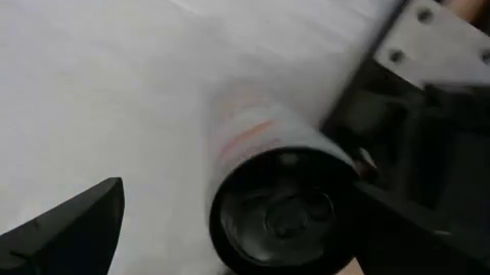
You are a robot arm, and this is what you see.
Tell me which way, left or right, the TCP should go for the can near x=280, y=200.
right
